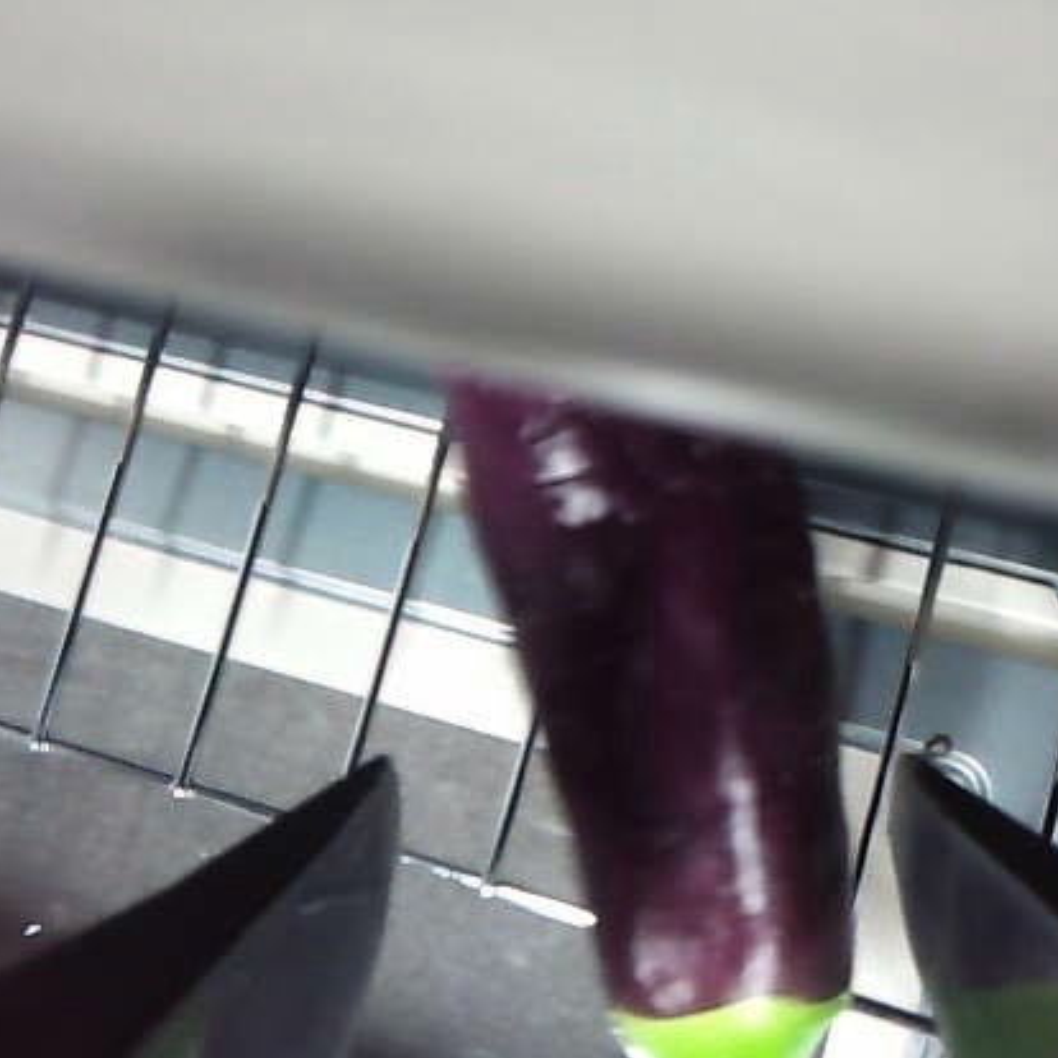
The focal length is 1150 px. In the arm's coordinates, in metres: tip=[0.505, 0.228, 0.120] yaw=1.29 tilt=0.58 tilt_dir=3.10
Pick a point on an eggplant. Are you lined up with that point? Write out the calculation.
Eggplant: at (647, 548)
Spot straight below the gripper: (653, 785)
Gap right in the image ≈ 0.002 m
Gap up in the image ≈ 0.023 m
Image right, in the arm's axes = (cos(yaw), sin(yaw)) = (cos(1.29), sin(1.29)) = (0.277, 0.961)
Image up, in the arm's axes = (-sin(yaw), cos(yaw)) = (-0.961, 0.277)
Move = gap right · image right + gap up · image up = 0.002 · (0.277, 0.961) + 0.023 · (-0.961, 0.277) = (-0.022, 0.008) m
New position = tip + move = (0.505, 0.228) + (-0.022, 0.008) = (0.483, 0.236) m
Length of the move = √((-0.022)² + 0.008²) = 0.023 m
Lined up (within 0.02 m)? 0.023 ≥ 0.02, so no
